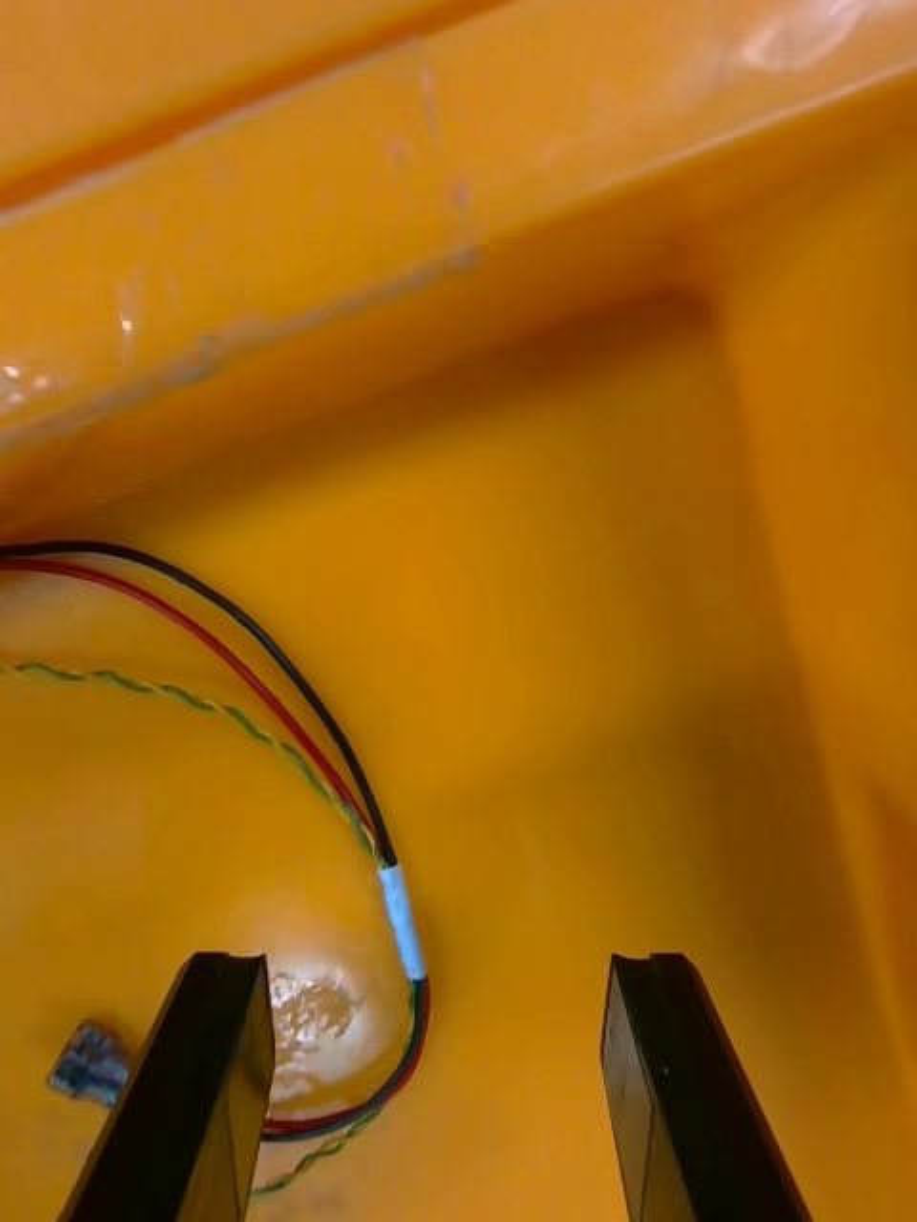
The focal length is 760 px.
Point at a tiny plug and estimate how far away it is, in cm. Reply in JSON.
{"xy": [90, 1064], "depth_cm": 14.8}
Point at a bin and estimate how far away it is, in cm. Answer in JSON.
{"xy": [574, 573], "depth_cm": 12.9}
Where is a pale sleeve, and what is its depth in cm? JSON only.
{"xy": [402, 921], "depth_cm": 14.1}
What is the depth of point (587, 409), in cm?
12.2
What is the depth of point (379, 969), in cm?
14.8
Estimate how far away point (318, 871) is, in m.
0.142
